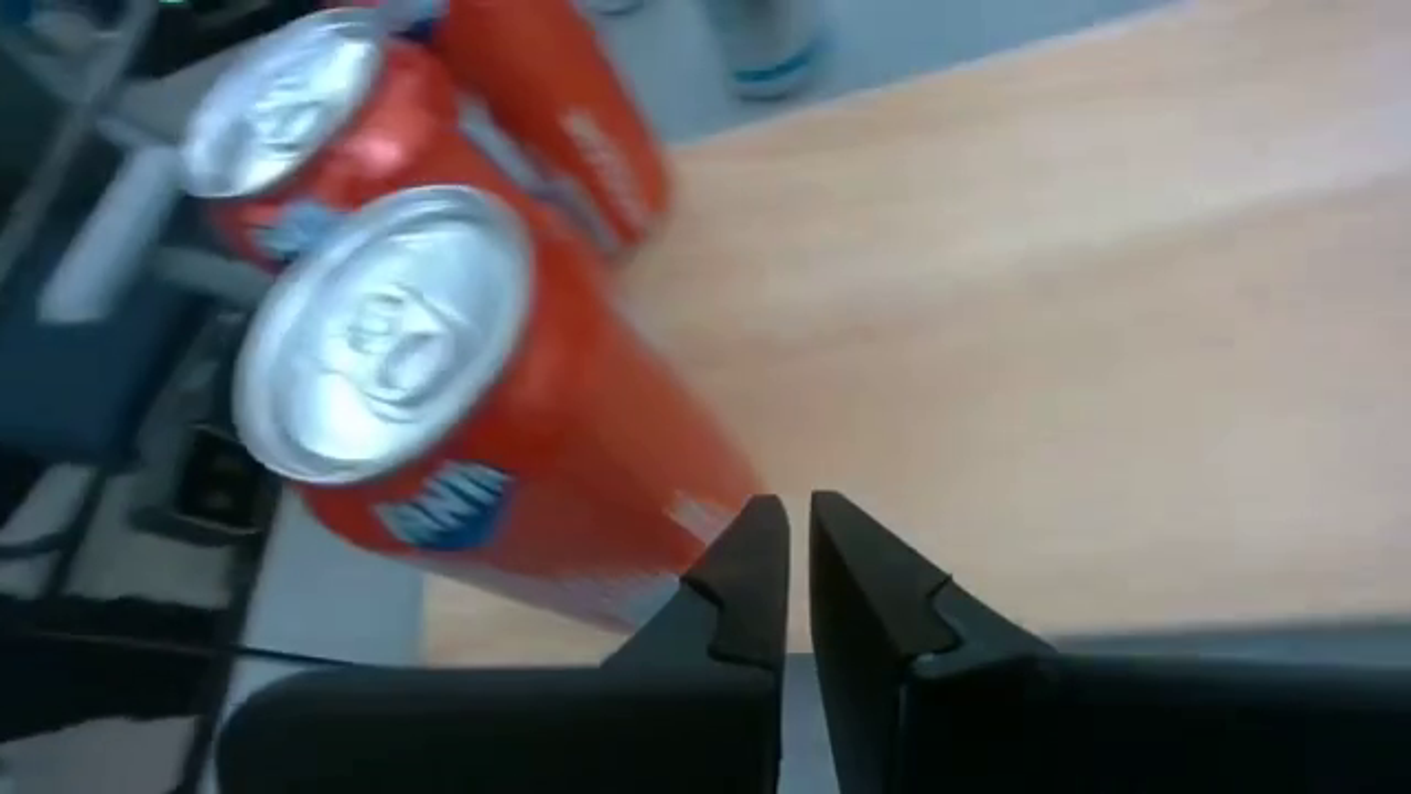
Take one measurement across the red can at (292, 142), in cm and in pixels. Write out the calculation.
Real span ≈ 6.3 cm
Edges: (184, 179), (455, 88)
Span in pixels = sqrt((455 - 184)^2 + (179 - 88)^2) = 286 px
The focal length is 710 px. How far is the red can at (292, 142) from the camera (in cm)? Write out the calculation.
Depth = focal length * real span / span in pixels = 710 * 6.3 / 286 = 15.6 cm
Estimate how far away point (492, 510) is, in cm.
10.8
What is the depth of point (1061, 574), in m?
0.17
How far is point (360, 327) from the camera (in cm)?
11.5
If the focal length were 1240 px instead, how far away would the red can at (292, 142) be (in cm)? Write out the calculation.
Depth = focal length * real span / span in pixels = 1240 * 6.3 / 286 = 27.3 cm
